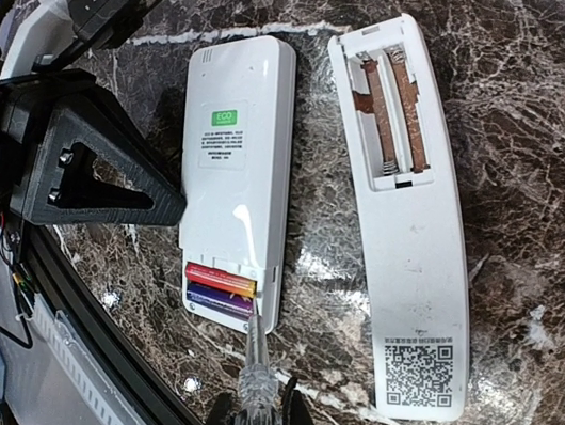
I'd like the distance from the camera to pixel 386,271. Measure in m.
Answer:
The depth is 0.123 metres.
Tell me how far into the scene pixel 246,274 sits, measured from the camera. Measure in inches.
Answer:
The camera is 6.3 inches from pixel 246,274.
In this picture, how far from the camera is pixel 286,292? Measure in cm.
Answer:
About 16.8 centimetres from the camera.
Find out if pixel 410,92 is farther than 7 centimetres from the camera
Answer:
yes
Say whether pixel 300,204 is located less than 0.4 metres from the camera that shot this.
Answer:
yes
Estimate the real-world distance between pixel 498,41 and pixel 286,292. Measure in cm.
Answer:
I get 14.2 centimetres.
